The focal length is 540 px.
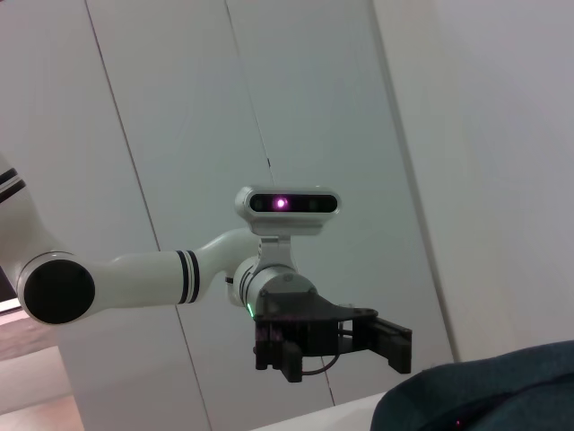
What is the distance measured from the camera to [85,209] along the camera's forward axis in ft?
5.35

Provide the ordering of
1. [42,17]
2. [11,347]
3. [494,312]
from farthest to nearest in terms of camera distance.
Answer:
[11,347] > [42,17] > [494,312]

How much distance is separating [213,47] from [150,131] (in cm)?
31.3

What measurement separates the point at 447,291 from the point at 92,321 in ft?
3.43

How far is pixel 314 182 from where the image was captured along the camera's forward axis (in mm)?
1623

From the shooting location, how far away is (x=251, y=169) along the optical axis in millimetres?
1627

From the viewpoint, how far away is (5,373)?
156.10 inches

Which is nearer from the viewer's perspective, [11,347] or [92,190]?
[92,190]

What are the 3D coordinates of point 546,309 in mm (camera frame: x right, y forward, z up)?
(437, 945, -159)

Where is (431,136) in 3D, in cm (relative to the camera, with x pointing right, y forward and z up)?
(33.7, 132.4, 19.5)

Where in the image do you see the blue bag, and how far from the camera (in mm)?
[484, 399], 326 mm

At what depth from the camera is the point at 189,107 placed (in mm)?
1621

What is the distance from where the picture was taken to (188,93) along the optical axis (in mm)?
1619

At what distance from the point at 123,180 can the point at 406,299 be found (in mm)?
914

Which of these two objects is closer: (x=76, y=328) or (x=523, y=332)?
(x=523, y=332)

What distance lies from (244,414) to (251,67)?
1044 millimetres

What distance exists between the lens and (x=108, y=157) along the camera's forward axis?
162.2 cm

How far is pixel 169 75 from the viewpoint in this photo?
5.303 feet
